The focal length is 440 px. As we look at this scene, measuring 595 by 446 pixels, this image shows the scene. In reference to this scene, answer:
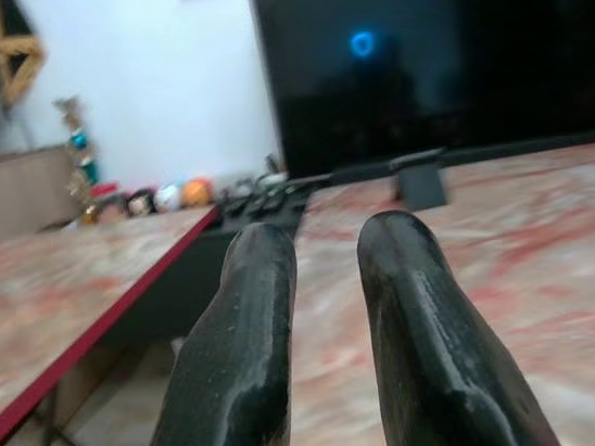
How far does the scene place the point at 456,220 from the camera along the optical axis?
1.901ft

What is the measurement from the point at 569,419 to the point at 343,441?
129 mm

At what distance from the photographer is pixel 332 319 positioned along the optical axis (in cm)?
40.9

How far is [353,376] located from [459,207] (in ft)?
1.24

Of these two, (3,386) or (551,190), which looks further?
(551,190)

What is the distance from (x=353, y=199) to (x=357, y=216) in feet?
0.35

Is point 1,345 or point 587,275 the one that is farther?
point 1,345

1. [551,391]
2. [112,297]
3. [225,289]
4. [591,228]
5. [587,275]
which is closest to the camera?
[225,289]

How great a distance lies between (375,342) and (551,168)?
0.76 m

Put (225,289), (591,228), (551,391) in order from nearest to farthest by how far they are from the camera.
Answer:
(225,289) → (551,391) → (591,228)

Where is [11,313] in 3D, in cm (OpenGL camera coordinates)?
(-38.5, -12.1, -59.5)

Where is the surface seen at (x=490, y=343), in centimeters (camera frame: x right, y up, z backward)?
(2.8, -1.7, -6.4)

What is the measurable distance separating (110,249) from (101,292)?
22.2 cm

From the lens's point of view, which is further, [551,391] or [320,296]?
[320,296]

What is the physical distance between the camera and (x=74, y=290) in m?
0.63

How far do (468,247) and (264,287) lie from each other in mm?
459

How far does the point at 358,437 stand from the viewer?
27.0 centimetres

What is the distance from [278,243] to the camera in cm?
9.6

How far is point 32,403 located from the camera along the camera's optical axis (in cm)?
41.7

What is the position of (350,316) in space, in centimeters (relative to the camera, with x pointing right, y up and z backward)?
(4.8, -8.6, -40.9)

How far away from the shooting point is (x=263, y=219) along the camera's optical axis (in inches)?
53.55

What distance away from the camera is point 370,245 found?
9.6cm

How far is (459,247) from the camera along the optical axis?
1.625 feet
